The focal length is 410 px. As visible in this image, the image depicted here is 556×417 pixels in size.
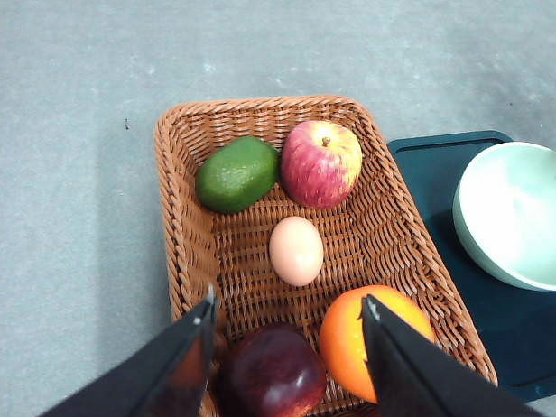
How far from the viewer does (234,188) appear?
13.19 inches

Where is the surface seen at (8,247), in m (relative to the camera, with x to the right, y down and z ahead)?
(-0.220, 0.032, 0.345)

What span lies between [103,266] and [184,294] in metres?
0.110

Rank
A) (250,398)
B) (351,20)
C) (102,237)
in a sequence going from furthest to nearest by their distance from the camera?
(351,20)
(102,237)
(250,398)

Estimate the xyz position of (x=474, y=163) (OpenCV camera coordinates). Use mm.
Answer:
(181, -41, 374)

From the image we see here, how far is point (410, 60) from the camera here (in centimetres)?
54.6

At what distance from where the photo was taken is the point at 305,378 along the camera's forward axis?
0.815 feet

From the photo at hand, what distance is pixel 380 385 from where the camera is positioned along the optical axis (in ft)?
0.348

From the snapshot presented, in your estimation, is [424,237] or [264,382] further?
[424,237]

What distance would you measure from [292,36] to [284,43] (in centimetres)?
2.1

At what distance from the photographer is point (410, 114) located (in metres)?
0.489

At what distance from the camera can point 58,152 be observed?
40.2 cm

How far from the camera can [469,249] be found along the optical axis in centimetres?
36.5

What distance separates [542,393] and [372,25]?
1.613ft

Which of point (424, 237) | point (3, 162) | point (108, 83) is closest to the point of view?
point (424, 237)

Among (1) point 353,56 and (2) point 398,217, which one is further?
(1) point 353,56

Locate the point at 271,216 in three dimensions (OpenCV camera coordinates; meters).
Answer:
(-0.006, 0.007, 0.377)

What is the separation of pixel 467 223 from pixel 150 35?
0.426 m

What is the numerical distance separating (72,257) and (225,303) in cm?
13.3

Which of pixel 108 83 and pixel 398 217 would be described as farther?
pixel 108 83

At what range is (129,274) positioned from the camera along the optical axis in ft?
1.126

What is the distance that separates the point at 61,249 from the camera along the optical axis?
0.349 m

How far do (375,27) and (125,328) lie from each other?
0.504 metres
